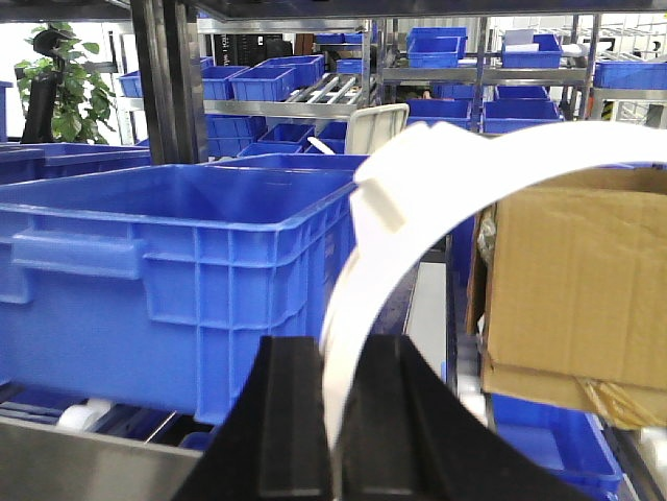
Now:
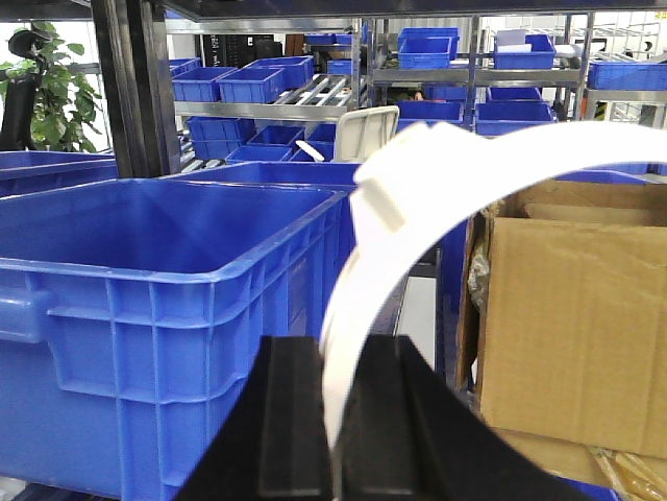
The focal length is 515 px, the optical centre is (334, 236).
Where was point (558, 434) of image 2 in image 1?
[552, 367]
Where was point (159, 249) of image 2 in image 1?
hidden
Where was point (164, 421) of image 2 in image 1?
[234, 344]
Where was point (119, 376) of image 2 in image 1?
[200, 307]
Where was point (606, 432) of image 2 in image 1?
[592, 364]
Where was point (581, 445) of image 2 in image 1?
[571, 377]
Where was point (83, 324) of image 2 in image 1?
[172, 265]
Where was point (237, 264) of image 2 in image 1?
[293, 219]
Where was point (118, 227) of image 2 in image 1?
[162, 207]
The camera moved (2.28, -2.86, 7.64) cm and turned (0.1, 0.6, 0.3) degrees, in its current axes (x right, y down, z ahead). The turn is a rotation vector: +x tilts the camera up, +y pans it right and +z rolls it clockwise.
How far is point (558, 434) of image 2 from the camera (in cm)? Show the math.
In image 1: (552, 367)
Lens distortion: small
Corrected for the turn = (552, 367) rotated by (-0.1, -0.6, -0.3) degrees = (546, 366)
Parallax in y = 366 - 434 = -68 px
Pixels from centre = 366 - 236 = 130 px
Depth = (focal length × move down - pixels from centre × move ahead) / parallax = (515 × (-2.86) - 130 × 7.64) / (-68) = (-1472.9 - 993.2) / (-68) = -2466.1 / (-68) = 36.3 cm
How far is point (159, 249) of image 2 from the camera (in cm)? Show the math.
In image 1: hidden, so can't triangulate
Depth ≈ 73.6 cm
